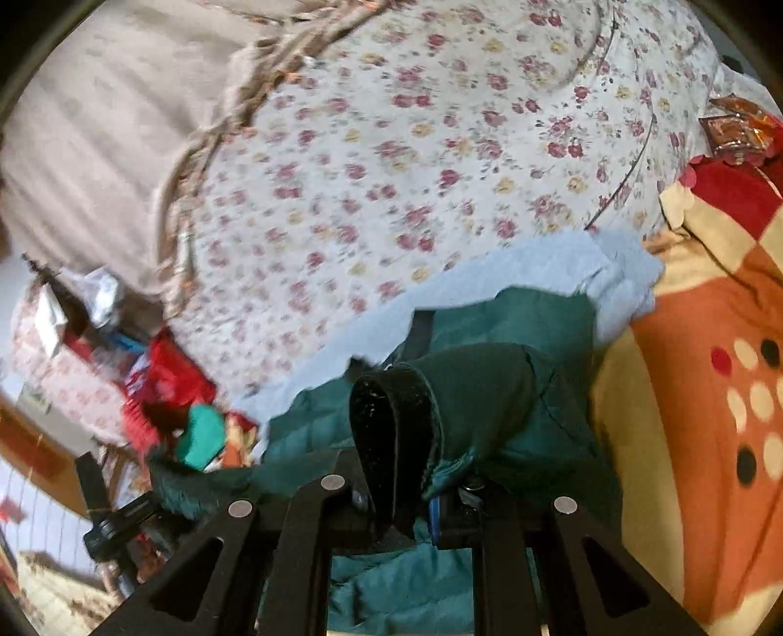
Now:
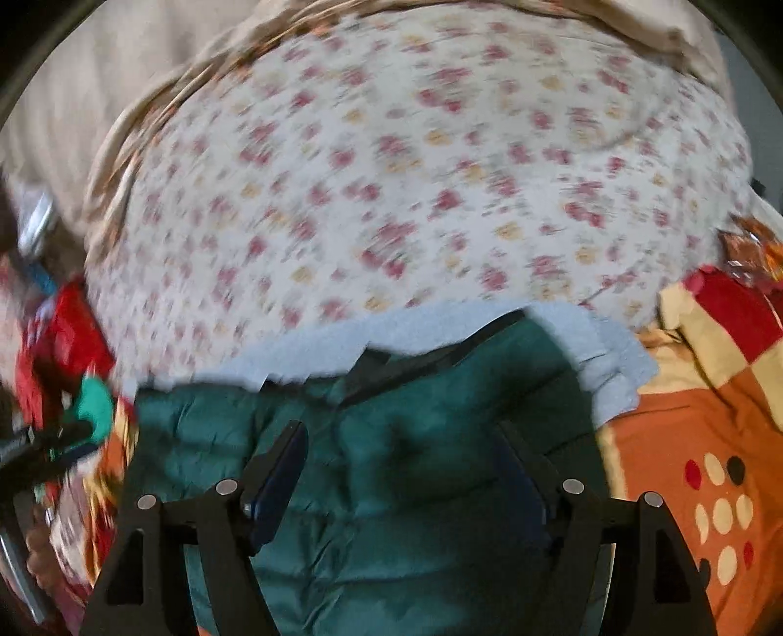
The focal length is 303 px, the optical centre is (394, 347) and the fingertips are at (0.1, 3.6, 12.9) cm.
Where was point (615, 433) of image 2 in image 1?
[636, 334]
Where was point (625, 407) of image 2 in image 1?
[638, 308]
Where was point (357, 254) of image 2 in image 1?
[395, 241]
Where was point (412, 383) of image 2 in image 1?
[459, 328]
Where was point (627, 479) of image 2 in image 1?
[652, 377]
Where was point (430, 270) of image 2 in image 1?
[454, 236]
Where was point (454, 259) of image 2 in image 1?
[469, 222]
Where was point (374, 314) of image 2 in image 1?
[421, 283]
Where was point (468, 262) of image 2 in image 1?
[481, 222]
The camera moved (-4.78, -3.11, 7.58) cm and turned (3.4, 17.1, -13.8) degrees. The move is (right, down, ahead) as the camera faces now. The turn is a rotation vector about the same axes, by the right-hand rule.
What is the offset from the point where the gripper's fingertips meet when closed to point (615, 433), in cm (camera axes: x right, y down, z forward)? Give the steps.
Same point in image 1: (636, 334)
Lens distortion: large, but it has little effect on this depth
Corrected for the turn = (636, 334) rotated by (-3.4, -17.1, 13.8) degrees = (510, 392)
Parallax in x = 510 - 615 = -105 px
Pixels from centre = 510 - 394 = 116 px
Depth = (focal length × move right - pixels from centre × move ahead) / parallax = (303 × (-4.78) - 116 × 7.58) / (-105) = (-1448.34 - 879.28) / (-105) = -2327.62 / (-105) = 22.2 cm
Right of the camera ≈ 20.9 cm
Down from the camera ≈ 8.1 cm
From the fingertips = (right, down, depth) - fingertips = (20.9, 8.1, 22.2) - (0.1, 3.6, 12.9) = (20.8, 4.5, 9.3) cm
Between the fingers? no
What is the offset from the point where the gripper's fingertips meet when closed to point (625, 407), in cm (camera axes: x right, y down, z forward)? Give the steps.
Same point in image 1: (638, 308)
Lens distortion: large, but it has little effect on this depth
Corrected for the turn = (638, 308) rotated by (-3.4, -17.1, 13.8) degrees = (515, 371)
Parallax in x = 515 - 625 = -110 px
Pixels from centre = 515 - 394 = 121 px
Depth = (focal length × move right - pixels from centre × move ahead) / parallax = (303 × (-4.78) - 121 × 7.58) / (-110) = (-1448.34 - 917.18) / (-110) = -2365.52 / (-110) = 21.5 cm
Right of the camera ≈ 21.3 cm
Down from the camera ≈ 5.6 cm
From the fingertips = (right, down, depth) - fingertips = (21.3, 5.6, 21.5) - (0.1, 3.6, 12.9) = (21.2, 2.0, 8.6) cm
Between the fingers? no
